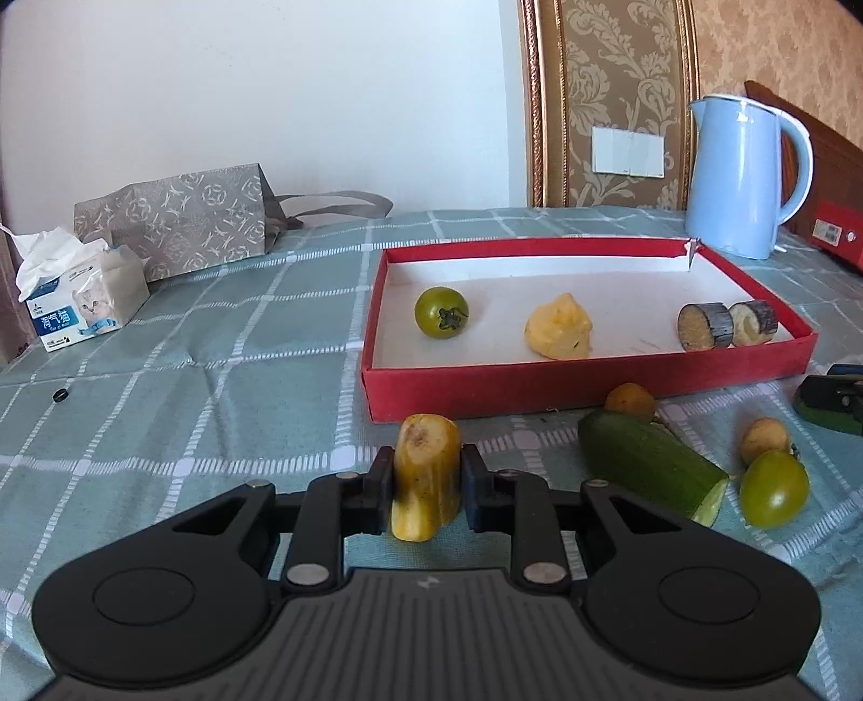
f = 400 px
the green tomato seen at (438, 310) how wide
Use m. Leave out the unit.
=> 0.034
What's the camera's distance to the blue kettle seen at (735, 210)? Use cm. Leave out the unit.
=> 40.7
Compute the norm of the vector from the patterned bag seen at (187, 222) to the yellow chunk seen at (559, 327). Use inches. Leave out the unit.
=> 17.6
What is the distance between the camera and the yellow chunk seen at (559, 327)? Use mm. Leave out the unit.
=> 227
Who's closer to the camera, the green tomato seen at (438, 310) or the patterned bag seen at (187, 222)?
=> green tomato
